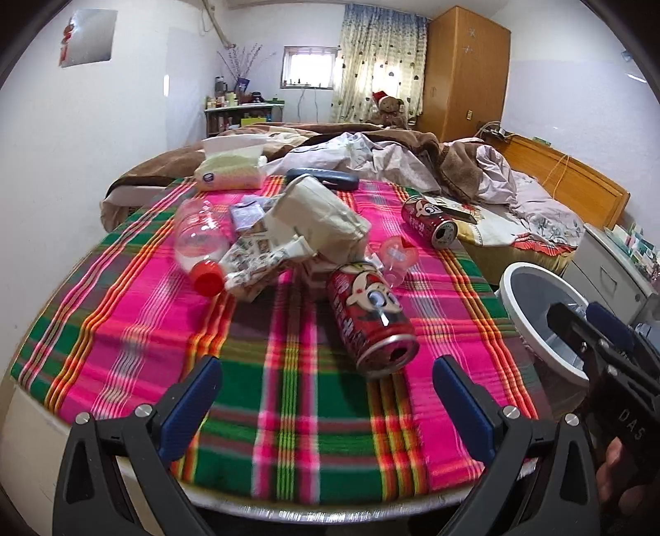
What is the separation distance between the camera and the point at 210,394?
0.092 meters

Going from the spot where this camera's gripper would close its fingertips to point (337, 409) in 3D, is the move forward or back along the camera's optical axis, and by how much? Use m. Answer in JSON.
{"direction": "forward", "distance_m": 0.028}

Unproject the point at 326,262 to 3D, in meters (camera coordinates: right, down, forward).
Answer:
(0.000, -0.019, 0.223)

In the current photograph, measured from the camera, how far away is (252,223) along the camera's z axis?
24.1cm

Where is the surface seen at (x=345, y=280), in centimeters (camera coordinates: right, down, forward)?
(1.5, -0.4, 19.9)

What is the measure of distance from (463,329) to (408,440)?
130 millimetres

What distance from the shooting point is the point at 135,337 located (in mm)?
178

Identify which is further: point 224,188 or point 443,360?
point 224,188

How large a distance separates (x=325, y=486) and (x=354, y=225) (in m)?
0.194

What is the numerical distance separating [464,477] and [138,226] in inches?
20.15

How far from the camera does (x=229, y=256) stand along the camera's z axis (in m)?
0.230

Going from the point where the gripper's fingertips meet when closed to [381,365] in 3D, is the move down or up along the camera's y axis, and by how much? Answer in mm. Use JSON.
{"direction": "down", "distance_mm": 22}

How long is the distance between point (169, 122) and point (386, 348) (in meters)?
2.204

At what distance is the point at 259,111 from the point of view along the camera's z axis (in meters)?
2.035

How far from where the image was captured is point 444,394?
0.092 meters

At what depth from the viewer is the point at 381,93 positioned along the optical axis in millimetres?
2052

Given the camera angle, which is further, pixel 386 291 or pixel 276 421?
pixel 386 291

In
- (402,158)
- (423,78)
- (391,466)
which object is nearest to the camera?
(391,466)

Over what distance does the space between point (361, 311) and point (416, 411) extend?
8.4 centimetres

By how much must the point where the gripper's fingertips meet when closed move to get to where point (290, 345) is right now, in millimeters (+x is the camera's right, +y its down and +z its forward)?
(-29, 14, 68)

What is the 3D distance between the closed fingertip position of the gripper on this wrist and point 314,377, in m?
0.058

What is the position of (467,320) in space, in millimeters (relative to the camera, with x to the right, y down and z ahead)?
(148, 38, 234)

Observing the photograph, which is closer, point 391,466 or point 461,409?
point 461,409

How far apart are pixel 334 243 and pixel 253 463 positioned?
0.177 m

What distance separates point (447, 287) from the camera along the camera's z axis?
0.903 ft

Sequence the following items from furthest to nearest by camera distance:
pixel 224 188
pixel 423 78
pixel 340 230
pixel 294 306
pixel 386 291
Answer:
pixel 423 78 → pixel 224 188 → pixel 294 306 → pixel 340 230 → pixel 386 291

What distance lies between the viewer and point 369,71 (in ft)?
6.192
